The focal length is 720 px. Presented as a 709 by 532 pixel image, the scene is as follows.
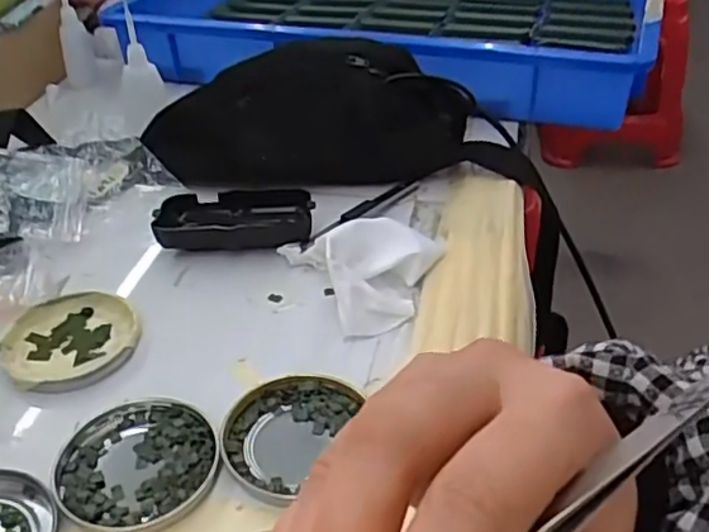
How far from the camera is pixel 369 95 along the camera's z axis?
56.0 centimetres

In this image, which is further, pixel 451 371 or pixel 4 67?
pixel 4 67

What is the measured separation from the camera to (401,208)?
56.0 centimetres

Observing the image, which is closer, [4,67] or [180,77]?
[4,67]

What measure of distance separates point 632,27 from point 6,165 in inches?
26.09

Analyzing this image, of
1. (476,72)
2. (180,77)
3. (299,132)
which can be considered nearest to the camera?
(299,132)

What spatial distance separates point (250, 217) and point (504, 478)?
1.359ft

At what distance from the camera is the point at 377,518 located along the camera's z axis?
0.14m

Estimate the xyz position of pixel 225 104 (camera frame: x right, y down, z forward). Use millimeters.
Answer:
(-104, -131, 583)

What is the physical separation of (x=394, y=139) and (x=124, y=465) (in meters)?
0.34

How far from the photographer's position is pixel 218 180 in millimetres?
580

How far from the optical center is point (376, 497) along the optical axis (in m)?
0.14

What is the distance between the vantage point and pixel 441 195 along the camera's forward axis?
572 millimetres

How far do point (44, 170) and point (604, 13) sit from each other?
662 mm

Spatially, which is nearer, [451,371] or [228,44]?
[451,371]

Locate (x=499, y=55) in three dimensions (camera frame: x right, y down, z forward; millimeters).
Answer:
(122, -178, 615)

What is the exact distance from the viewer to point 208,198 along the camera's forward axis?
0.54 metres

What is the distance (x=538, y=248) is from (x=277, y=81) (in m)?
0.26

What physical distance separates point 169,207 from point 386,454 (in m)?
0.40

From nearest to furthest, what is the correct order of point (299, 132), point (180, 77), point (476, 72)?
point (299, 132)
point (476, 72)
point (180, 77)

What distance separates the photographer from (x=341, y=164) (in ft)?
1.92

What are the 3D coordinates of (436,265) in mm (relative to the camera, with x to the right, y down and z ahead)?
(54, 0, 477)

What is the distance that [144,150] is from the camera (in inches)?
23.10
